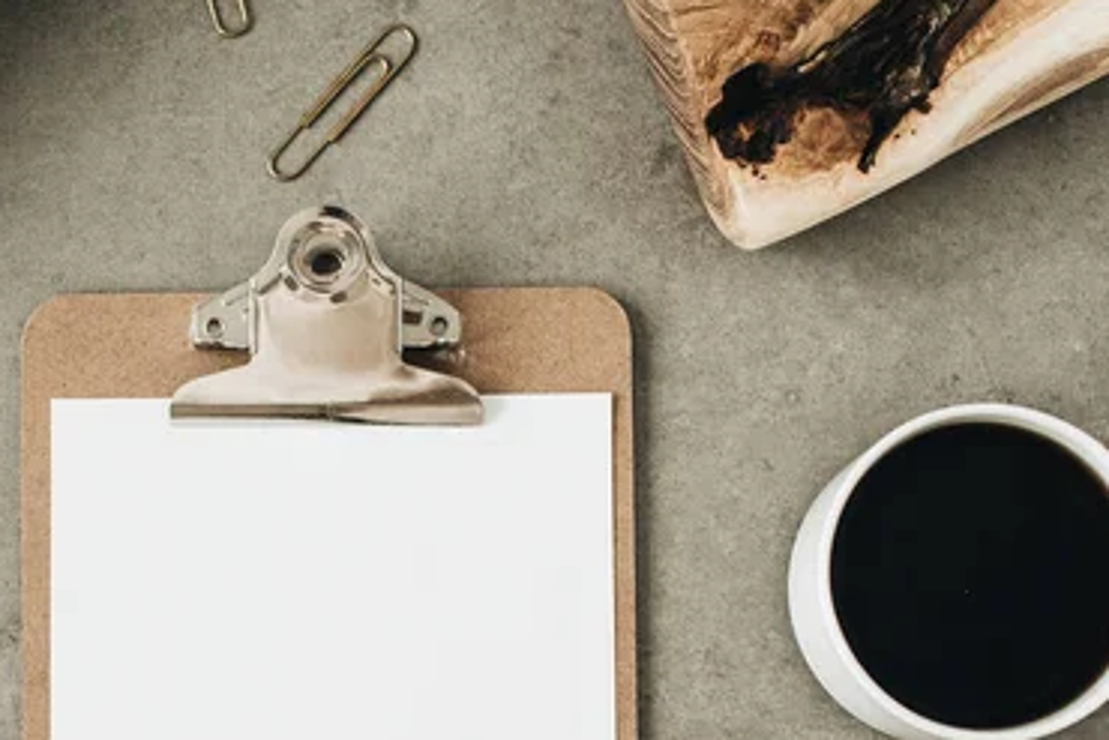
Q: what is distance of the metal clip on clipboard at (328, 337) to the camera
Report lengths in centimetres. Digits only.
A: 59.9
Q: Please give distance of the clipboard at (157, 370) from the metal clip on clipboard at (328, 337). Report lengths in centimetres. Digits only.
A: 4.9
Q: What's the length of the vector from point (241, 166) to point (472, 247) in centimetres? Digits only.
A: 6.3
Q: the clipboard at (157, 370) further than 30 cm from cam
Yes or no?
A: Yes.
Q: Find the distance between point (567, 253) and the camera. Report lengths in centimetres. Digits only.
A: 62.6
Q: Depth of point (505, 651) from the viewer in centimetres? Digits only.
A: 61.8
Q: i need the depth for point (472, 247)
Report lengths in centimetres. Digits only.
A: 62.5
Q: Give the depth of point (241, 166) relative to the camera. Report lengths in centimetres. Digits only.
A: 62.5
